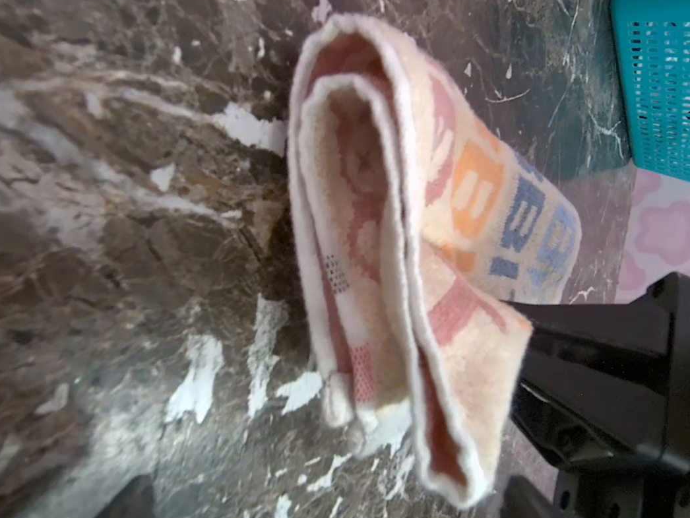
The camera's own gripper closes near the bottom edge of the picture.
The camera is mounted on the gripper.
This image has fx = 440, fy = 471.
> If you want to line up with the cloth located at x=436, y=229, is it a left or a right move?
right
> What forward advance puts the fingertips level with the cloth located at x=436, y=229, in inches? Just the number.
3.7
